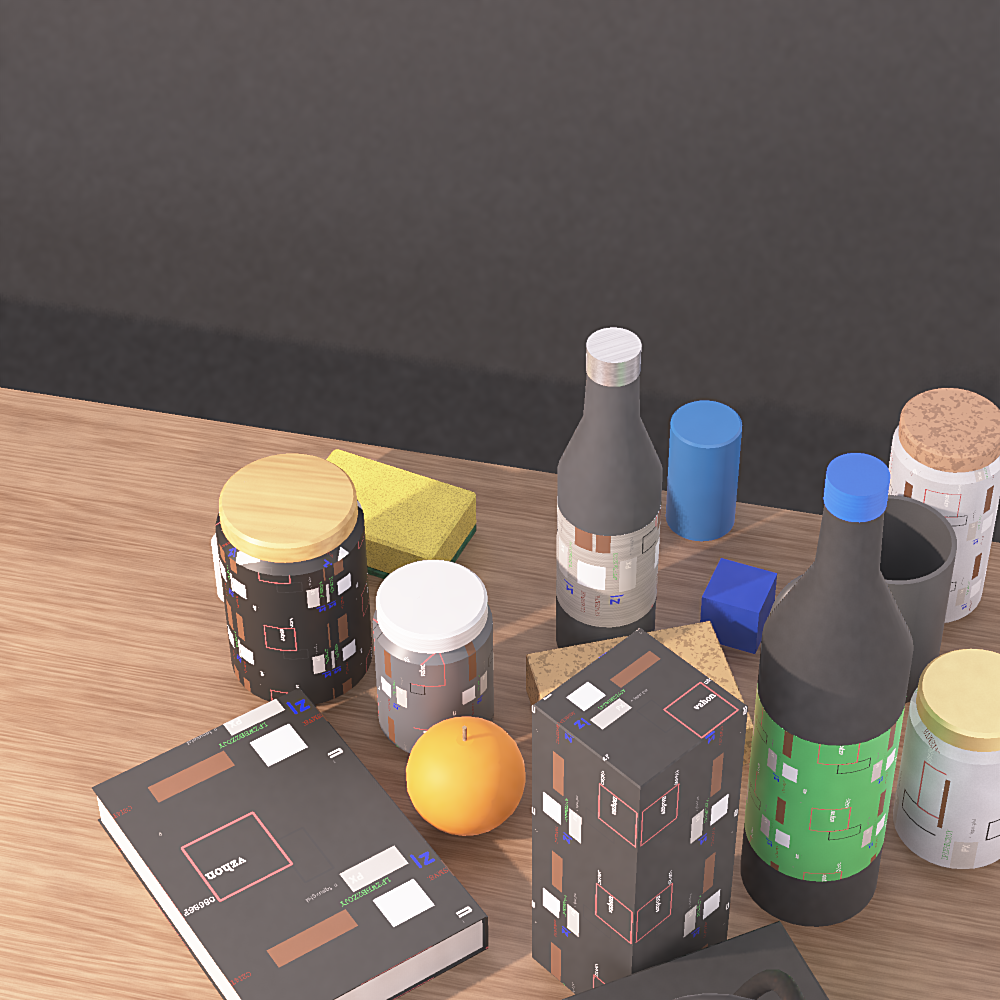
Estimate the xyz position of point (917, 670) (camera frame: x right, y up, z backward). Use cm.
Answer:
(24.4, -10.0, -144.7)

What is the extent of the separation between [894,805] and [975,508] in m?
0.183

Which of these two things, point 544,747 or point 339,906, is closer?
point 544,747

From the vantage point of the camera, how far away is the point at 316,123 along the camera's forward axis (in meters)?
1.870

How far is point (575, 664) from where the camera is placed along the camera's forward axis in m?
1.444

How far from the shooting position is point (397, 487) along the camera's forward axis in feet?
5.097

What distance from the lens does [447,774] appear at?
135.4 cm

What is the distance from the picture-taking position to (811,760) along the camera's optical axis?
4.113 ft

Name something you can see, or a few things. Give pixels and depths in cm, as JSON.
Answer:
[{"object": "cylinder", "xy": [703, 470], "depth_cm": 152.0}, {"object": "bottle", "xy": [828, 716], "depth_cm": 122.9}]

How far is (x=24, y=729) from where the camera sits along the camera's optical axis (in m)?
1.454

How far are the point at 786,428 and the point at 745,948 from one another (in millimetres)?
771

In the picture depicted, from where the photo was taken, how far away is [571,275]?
191.2cm

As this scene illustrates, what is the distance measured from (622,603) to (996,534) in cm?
64.0

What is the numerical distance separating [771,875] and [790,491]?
718 mm

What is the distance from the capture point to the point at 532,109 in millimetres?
1815

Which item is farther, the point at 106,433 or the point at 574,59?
the point at 574,59

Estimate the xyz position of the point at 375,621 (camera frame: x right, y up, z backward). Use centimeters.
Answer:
(-7.0, -6.9, -139.7)

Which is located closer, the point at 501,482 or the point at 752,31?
the point at 501,482
